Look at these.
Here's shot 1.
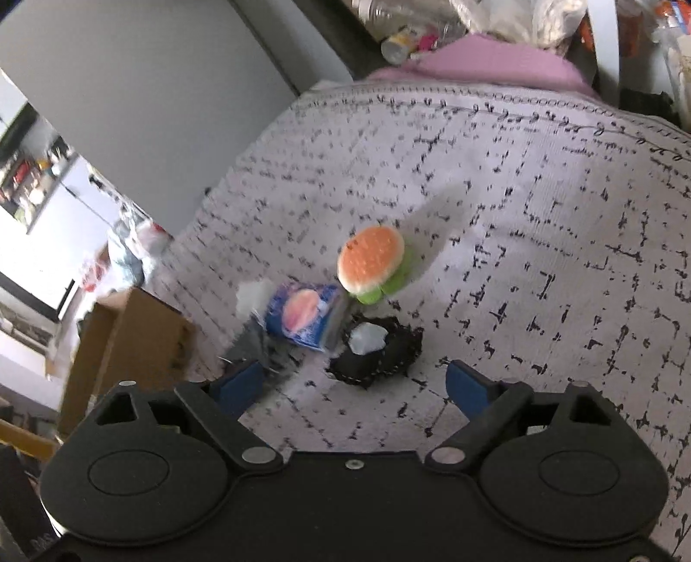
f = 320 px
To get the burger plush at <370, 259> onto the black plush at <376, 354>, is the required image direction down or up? down
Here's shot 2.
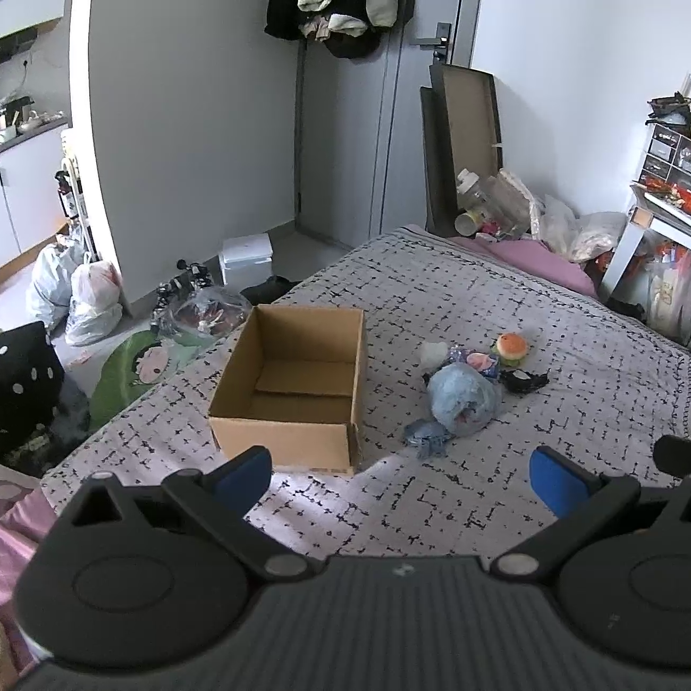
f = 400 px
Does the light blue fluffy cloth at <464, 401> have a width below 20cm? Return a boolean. true
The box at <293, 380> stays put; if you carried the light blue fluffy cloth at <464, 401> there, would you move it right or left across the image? left
